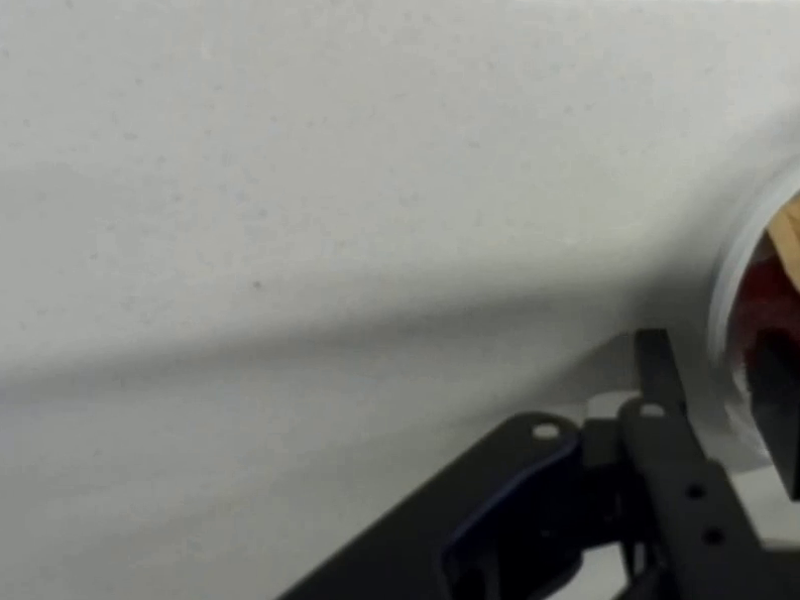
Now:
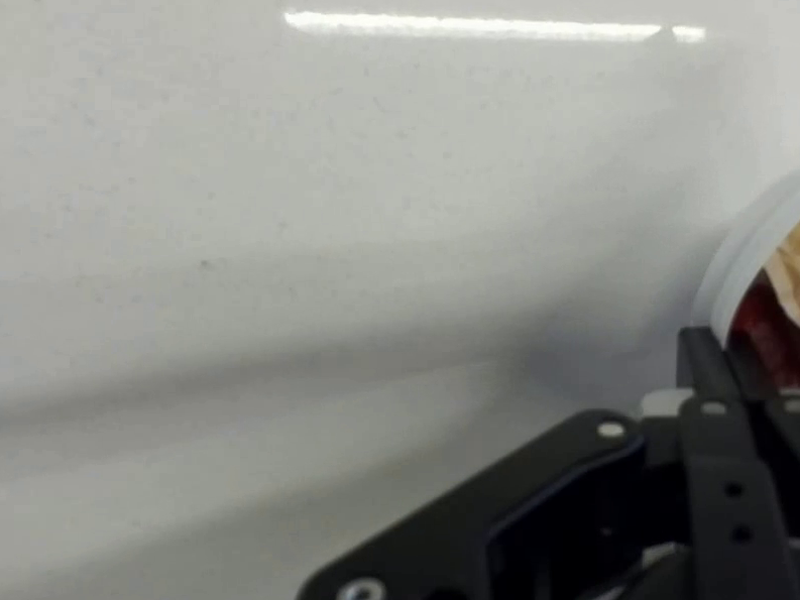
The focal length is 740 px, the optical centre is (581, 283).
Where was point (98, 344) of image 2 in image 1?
[142, 356]
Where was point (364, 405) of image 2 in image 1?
[426, 426]
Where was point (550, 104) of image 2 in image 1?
[646, 97]
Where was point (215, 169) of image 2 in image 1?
[260, 174]
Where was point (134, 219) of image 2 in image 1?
[175, 227]
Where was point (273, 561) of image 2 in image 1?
hidden
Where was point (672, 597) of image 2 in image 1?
on the gripper
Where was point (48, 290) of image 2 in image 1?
[89, 301]
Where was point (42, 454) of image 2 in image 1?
[91, 464]
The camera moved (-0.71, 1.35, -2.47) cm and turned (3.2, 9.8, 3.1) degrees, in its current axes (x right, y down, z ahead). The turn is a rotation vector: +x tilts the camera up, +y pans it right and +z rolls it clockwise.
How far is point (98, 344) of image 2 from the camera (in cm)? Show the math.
Match in image 1: (142, 356)
Lens distortion: small
Without the rotation = (142, 356) rotated by (-3.2, -9.8, -3.1) degrees = (-49, 441)
Shift in x = -49 - 98 = -147 px
Pixels from centre = -49 - 581 = -630 px
Depth = (focal length × move right - pixels from centre × move ahead) / shift = (740 × (-0.71) - (-630) × (-2.47)) / (-147) = (-525.4 - 1556.1) / (-147) = -2081.5 / (-147) = 14.2 cm
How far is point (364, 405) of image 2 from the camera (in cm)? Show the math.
Match in image 1: (426, 426)
Lens distortion: small
Without the rotation = (426, 426) rotated by (-3.2, -9.8, -3.1) degrees = (294, 491)
Shift in y = 491 - 405 = 86 px
Pixels from centre = 491 - 283 = 208 px
Depth = (focal length × move down - pixels from centre × move ahead) / shift = (740 × 1.35 - 208 × (-2.47)) / 86 = (999 - (-513.76)) / 86 = 1512.76 / 86 = 17.6 cm
